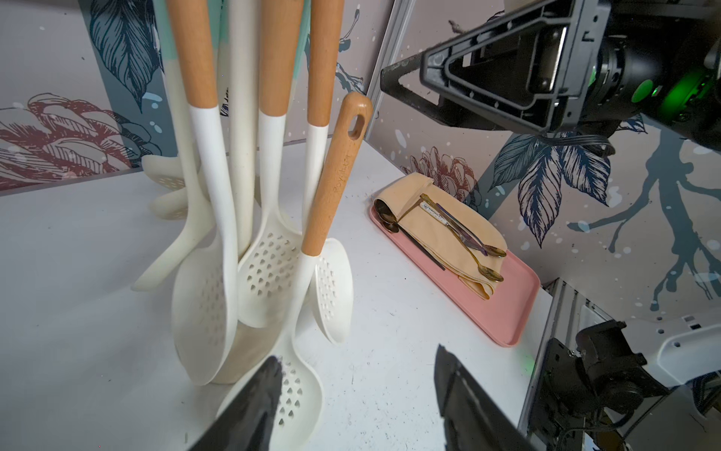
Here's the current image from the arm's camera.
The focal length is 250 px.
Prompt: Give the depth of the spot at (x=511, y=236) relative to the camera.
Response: 71.3 centimeters

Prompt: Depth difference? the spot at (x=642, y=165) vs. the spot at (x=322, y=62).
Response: 36.2 centimeters

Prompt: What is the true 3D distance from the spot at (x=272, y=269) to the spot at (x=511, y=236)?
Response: 70.3 centimeters

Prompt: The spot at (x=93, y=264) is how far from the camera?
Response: 34.0 centimeters

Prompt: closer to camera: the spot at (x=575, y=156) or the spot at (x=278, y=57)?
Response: the spot at (x=278, y=57)

